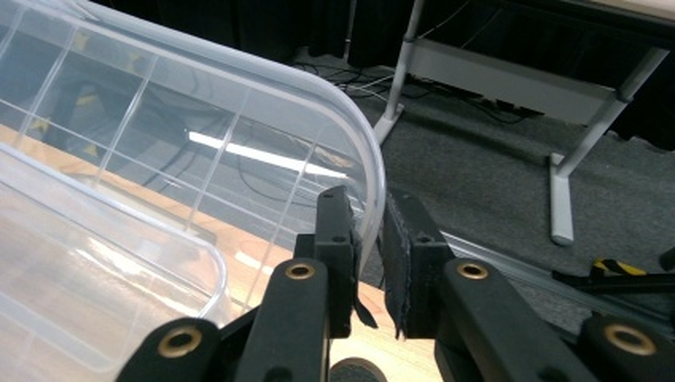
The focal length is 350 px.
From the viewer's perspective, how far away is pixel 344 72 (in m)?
1.85

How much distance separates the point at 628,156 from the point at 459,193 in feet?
3.08

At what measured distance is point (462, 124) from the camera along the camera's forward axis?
164.2 cm

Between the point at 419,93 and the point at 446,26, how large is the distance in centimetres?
38.3

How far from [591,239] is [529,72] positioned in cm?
64.7

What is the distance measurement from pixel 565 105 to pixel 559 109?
0.02 metres

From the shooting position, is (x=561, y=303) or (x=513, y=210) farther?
(x=513, y=210)

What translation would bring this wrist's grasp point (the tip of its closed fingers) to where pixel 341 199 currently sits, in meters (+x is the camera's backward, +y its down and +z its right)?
(0.005, -0.004, -0.007)

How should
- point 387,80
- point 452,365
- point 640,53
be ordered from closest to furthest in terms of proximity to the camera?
point 452,365, point 640,53, point 387,80

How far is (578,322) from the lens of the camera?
39.98 inches

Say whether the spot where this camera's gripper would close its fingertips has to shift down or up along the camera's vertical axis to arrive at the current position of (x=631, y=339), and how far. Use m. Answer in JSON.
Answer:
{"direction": "down", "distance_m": 0.017}

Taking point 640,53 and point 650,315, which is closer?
point 650,315

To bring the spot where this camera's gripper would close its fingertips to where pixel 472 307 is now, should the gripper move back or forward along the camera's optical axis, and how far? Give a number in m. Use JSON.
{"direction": "back", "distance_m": 0.052}

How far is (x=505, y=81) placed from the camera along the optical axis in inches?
51.48

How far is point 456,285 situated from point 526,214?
141.3 centimetres

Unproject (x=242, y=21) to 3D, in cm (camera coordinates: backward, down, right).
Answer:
(-130.9, -64.5, -35.7)

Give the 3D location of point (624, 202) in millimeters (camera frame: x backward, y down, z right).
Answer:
(-1392, 48, 1169)

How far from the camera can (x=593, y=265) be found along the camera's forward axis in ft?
3.80

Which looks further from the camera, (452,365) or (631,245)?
(631,245)

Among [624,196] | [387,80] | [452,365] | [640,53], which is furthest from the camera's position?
[387,80]

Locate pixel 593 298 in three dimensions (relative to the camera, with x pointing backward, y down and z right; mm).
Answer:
(-1068, 334, 798)

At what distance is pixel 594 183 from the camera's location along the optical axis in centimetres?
145.4

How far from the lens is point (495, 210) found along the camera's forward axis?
4.232ft

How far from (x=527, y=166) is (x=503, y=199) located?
0.27m

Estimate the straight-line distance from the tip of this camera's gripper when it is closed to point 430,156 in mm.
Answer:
1414

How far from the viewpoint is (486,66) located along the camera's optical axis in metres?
1.29

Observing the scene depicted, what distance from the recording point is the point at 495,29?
1439 mm
